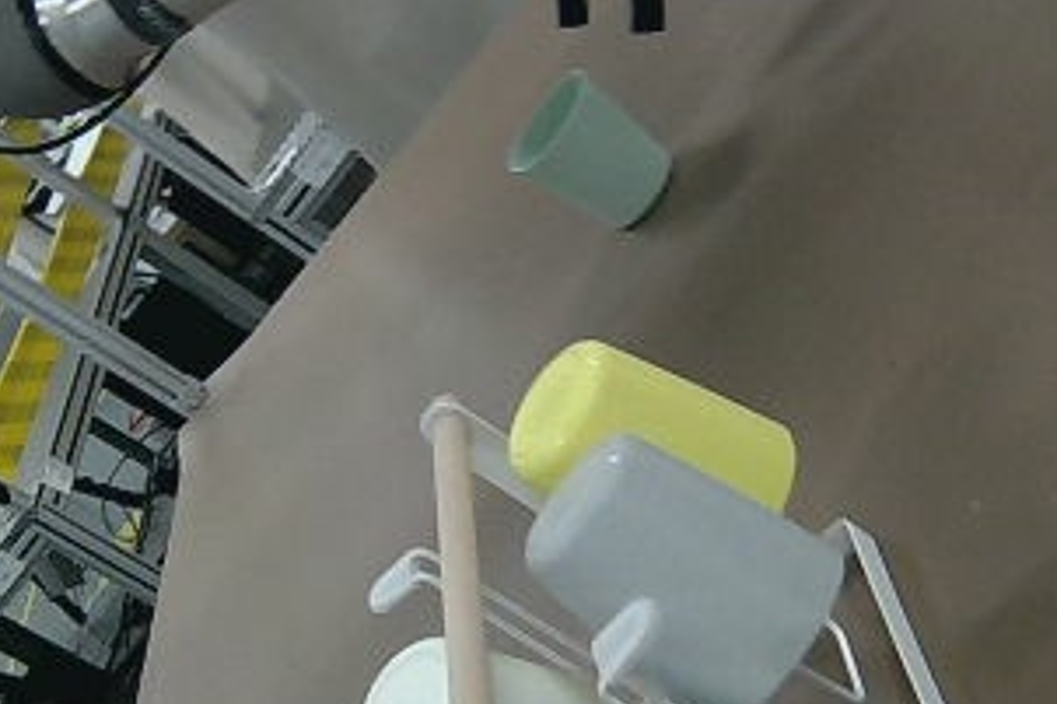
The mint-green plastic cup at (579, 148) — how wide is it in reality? 63 mm
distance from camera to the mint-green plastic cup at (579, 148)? 1011 mm
